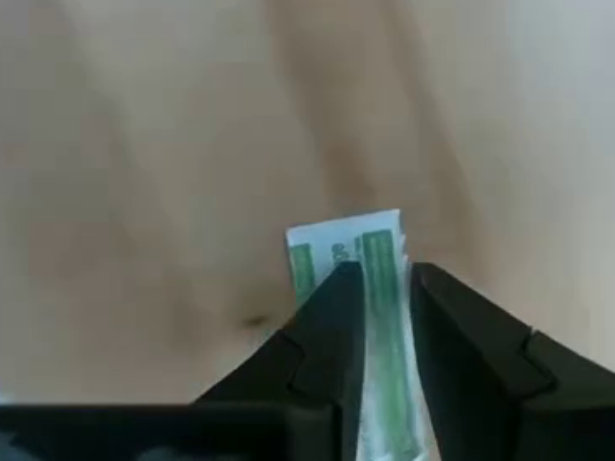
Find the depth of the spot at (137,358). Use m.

0.104

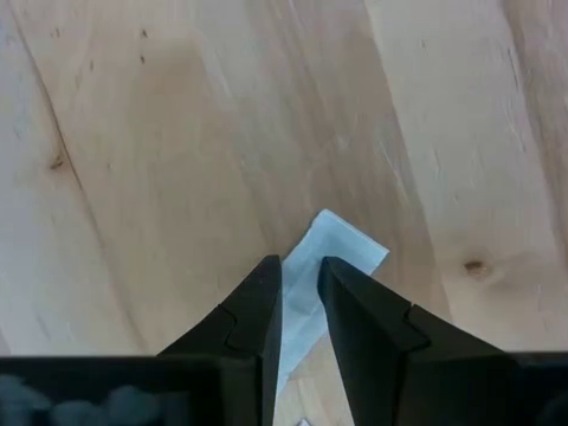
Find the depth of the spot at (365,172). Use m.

0.085

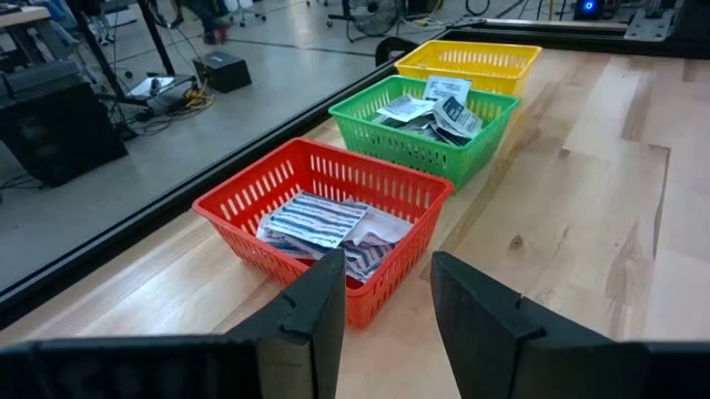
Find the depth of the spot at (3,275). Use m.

1.520

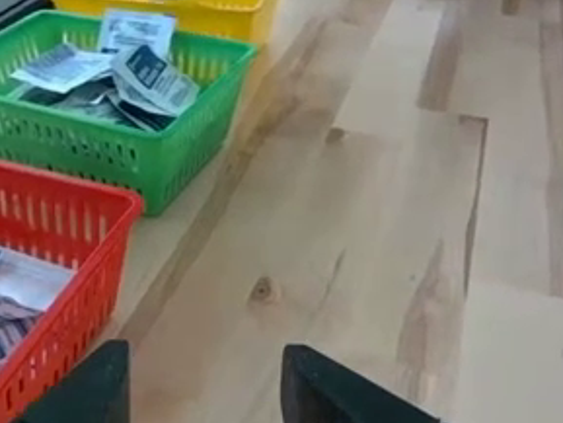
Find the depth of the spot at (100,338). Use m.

0.258

